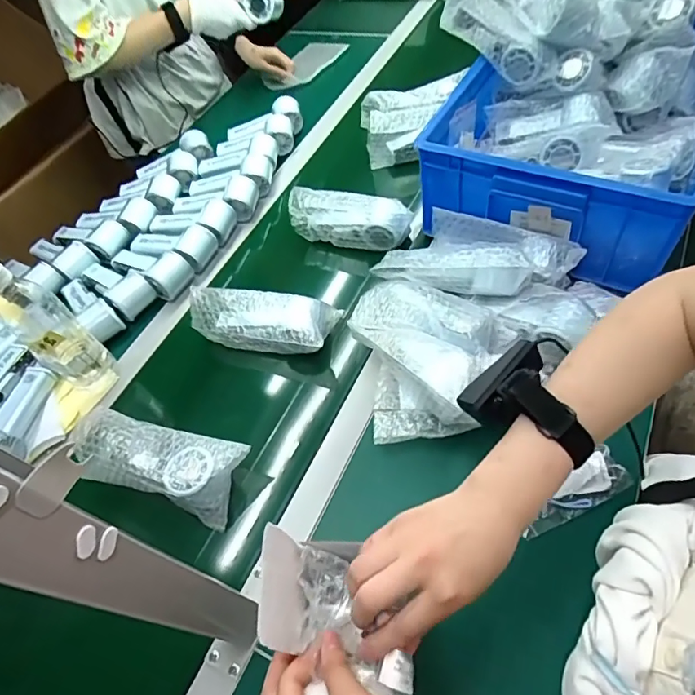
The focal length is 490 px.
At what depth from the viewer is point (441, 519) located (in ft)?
1.044

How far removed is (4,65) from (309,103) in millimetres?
806

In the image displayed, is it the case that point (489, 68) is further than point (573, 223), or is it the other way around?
point (489, 68)

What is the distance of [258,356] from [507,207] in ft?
1.329

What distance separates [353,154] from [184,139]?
32.7cm

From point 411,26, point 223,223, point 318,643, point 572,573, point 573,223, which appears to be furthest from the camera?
point 411,26

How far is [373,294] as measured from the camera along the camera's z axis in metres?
0.662

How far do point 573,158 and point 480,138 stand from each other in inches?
7.20

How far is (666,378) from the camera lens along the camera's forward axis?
0.343 metres

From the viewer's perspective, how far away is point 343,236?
2.522 feet

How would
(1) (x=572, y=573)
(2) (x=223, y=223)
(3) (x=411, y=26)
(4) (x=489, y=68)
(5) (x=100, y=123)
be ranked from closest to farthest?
(1) (x=572, y=573), (4) (x=489, y=68), (2) (x=223, y=223), (5) (x=100, y=123), (3) (x=411, y=26)

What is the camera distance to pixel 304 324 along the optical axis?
0.646 metres

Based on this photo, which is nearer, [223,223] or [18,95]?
[223,223]

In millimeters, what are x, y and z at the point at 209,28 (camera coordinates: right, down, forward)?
(-252, -581, 898)

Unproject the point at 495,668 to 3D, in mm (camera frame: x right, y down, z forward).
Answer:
(148, 321, 493)

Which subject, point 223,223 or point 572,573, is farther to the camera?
point 223,223

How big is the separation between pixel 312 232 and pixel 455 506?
563 mm

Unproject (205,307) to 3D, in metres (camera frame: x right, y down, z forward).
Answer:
(-0.198, -0.056, 0.685)

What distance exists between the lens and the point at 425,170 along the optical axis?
2.284 feet

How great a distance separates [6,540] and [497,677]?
1.558ft

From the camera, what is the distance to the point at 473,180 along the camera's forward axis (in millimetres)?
653

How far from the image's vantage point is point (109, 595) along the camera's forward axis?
10.95 inches

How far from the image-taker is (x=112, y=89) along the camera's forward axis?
97.9 cm
